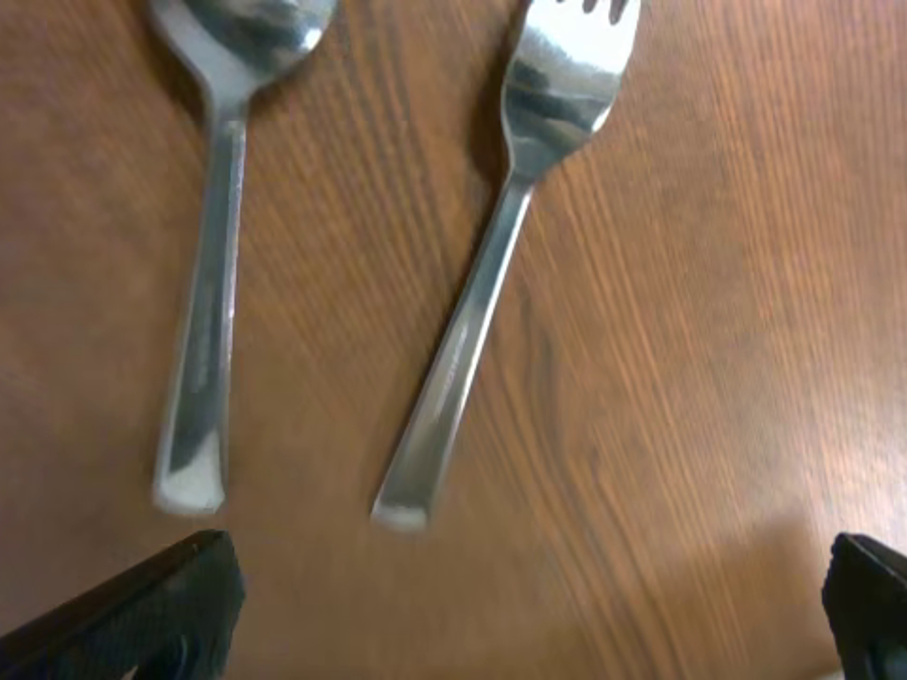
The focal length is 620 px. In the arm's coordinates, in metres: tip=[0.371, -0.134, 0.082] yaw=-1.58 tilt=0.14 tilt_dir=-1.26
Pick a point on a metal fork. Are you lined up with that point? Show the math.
Metal fork: pixel (575, 44)
Going straight down, the gripper lands at: (485, 337)
Offset right in the picture ~ 0.022 m
Offset up in the picture ~ 0.078 m
Picture right, in the arm's axes = (cos(yaw), sin(yaw)) = (cos(-1.58), sin(-1.58)) = (-0.009, -1.000)
Picture up, in the arm's axes = (-sin(yaw), cos(yaw)) = (1.000, -0.009)
Move = offset right * picture right + offset up * picture up = 0.022 * (-0.009, -1.000) + 0.078 * (1.000, -0.009) = (0.078, -0.023) m
Target = tip + move = (0.371, -0.134) + (0.078, -0.023) = (0.449, -0.157) m
Distance to move = sqrt(0.078**2 + (-0.023)**2) = 0.081 m
Lined up (within 0.02 m)? 0.081 >= 0.02, so no
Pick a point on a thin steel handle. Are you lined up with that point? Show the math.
Thin steel handle: pixel (424, 452)
Going straight down, the gripper lands at: (485, 337)
Offset right in the picture ~ -0.020 m
Offset up in the picture ~ -0.038 m
Picture right, in the arm's axes = (cos(yaw), sin(yaw)) = (cos(-1.58), sin(-1.58)) = (-0.009, -1.000)
Picture up, in the arm's axes = (-sin(yaw), cos(yaw)) = (1.000, -0.009)
Move = offset right * picture right + offset up * picture up = -0.020 * (-0.009, -1.000) + (-0.038) * (1.000, -0.009) = (-0.038, 0.020) m
Target = tip + move = (0.371, -0.134) + (-0.038, 0.020) = (0.333, -0.114) m
Distance to move = sqrt((-0.038)**2 + 0.020**2) = 0.043 m
Lined up (within 0.02 m)? 0.043 >= 0.02, so no
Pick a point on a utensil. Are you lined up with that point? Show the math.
Utensil: pixel (239, 40)
Going straight down, the gripper lands at: (485, 337)
Offset right in the picture ~ -0.053 m
Offset up in the picture ~ 0.079 m
Picture right, in the arm's axes = (cos(yaw), sin(yaw)) = (cos(-1.58), sin(-1.58)) = (-0.009, -1.000)
Picture up, in the arm's axes = (-sin(yaw), cos(yaw)) = (1.000, -0.009)
Move = offset right * picture right + offset up * picture up = -0.053 * (-0.009, -1.000) + 0.079 * (1.000, -0.009) = (0.079, 0.052) m
Target = tip + move = (0.371, -0.134) + (0.079, 0.052) = (0.450, -0.082) m
Distance to move = sqrt(0.079**2 + 0.052**2) = 0.095 m
Lined up (within 0.02 m)? 0.095 >= 0.02, so no
